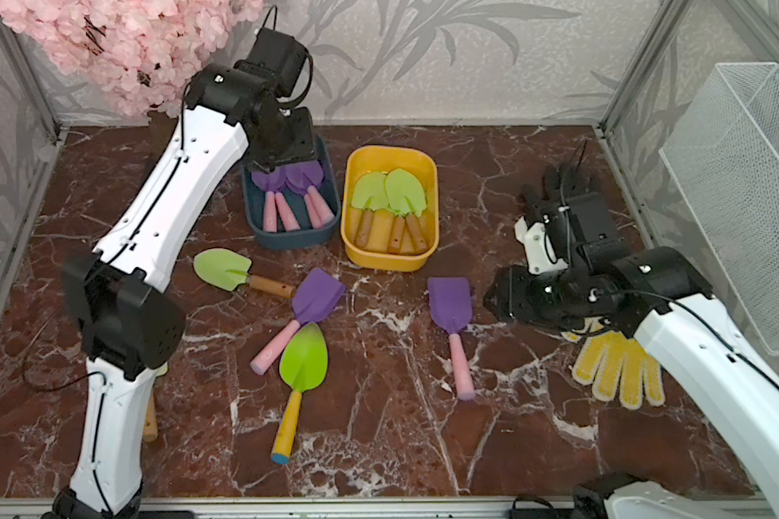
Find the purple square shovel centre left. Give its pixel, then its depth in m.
(273, 184), 1.114 m
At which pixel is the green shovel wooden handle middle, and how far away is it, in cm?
(393, 182), 111.8 cm
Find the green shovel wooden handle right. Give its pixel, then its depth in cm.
(412, 188), 111.2 cm
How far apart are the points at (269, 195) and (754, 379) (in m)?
0.770
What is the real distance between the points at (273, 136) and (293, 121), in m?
0.080
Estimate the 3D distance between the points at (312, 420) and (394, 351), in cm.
16.7
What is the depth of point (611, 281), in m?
0.544
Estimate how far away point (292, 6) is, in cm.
106.6
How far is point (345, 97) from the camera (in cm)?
122.5
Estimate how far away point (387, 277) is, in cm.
100.6
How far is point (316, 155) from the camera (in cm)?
76.0
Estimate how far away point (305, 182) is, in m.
1.118
